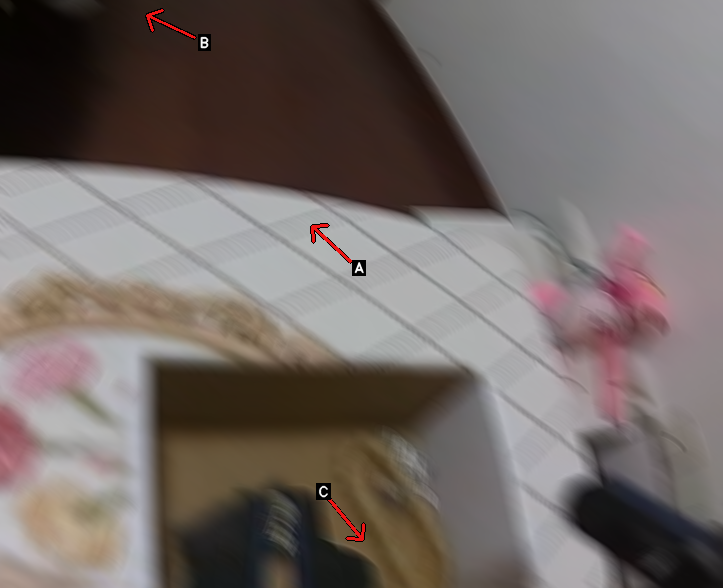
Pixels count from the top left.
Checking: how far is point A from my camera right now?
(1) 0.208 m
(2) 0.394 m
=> (2)
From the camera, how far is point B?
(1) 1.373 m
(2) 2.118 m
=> (1)
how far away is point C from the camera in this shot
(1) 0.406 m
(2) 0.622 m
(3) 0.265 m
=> (3)
